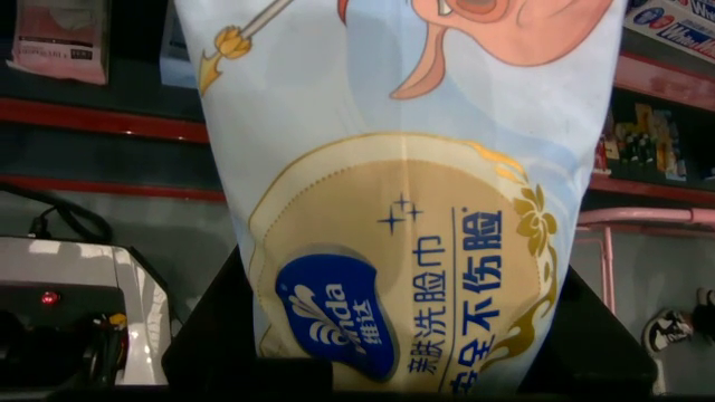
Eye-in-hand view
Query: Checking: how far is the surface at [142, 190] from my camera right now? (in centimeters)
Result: 96.9 cm.
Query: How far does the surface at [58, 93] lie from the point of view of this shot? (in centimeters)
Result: 58.4 cm.
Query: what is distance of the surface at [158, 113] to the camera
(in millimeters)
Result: 628 mm.
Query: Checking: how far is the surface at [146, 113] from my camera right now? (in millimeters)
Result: 623 mm.
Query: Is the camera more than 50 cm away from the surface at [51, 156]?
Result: Yes.
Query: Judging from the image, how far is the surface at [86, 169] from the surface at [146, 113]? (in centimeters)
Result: 41.6 cm.
